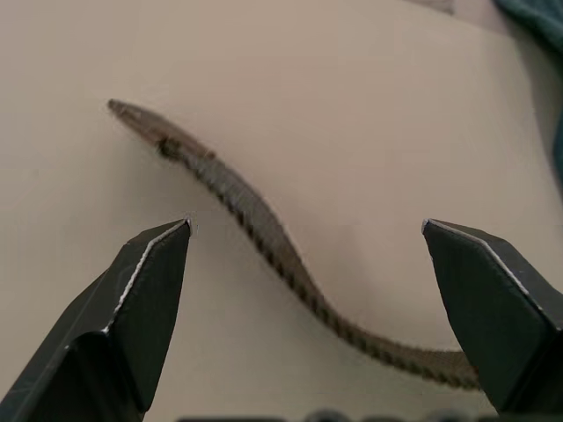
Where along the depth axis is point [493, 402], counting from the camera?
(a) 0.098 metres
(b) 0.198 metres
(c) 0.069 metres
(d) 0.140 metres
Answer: (c) 0.069 metres
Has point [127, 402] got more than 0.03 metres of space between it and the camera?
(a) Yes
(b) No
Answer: (a) Yes
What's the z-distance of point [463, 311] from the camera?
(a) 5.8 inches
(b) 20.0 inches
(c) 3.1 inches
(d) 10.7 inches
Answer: (c) 3.1 inches
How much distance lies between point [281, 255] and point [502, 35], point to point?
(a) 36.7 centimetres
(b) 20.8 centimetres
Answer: (b) 20.8 centimetres
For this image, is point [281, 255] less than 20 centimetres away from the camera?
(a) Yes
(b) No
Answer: (a) Yes
